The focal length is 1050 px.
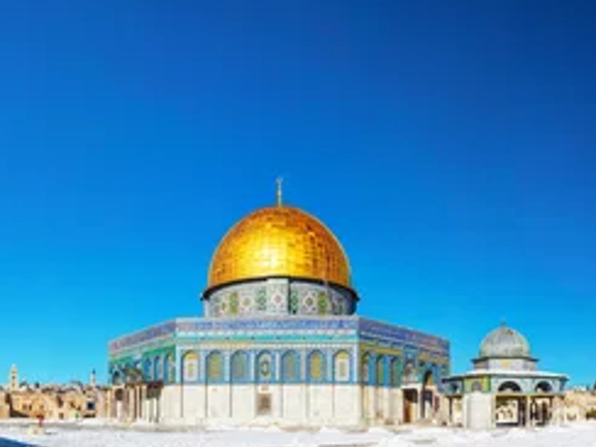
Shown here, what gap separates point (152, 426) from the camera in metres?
40.2

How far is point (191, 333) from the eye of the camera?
140 feet

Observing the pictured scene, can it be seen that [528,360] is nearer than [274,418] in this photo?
No

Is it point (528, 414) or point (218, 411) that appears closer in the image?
point (218, 411)

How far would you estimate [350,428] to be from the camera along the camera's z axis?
39081 mm

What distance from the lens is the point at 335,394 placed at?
139 ft

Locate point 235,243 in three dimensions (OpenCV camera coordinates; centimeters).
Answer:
(-286, 91, 4798)

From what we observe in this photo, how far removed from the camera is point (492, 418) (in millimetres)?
36640

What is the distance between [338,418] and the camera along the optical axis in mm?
41846

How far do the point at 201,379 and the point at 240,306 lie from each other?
5231 millimetres

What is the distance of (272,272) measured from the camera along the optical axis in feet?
151

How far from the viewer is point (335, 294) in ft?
157

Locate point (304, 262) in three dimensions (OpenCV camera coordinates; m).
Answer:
(0.24, 1.72, 46.40)

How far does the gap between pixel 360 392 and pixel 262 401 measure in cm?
391

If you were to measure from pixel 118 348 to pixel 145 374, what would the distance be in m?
4.28

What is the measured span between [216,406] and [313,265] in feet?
26.8

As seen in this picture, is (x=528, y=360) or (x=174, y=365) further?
(x=528, y=360)

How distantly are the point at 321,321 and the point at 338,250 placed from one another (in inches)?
265

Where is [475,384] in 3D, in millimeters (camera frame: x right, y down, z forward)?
(8034, 7382, 49278)

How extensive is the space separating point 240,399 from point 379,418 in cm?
583

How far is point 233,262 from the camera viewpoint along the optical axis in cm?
4733
